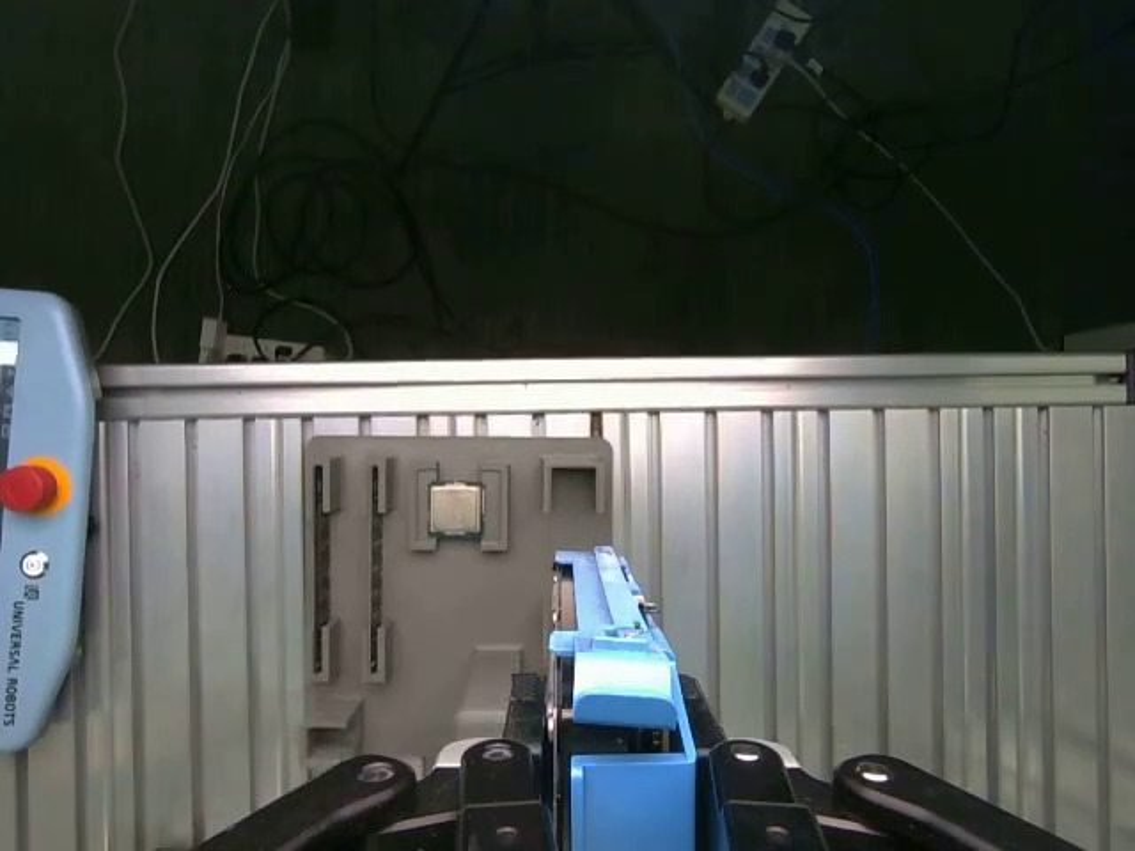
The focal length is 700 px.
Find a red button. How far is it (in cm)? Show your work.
Position in the image: (29, 488)
Edge pixels: (29, 465), (29, 511)
Span in the image = 511 - 465 = 46 px
True span ≈ 2.8 cm
Depth = focal length · true span / span in the image = 700 · 2.8 / 46 = 42.6 cm
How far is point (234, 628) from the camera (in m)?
0.478
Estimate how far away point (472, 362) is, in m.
0.484
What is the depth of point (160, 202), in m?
1.306
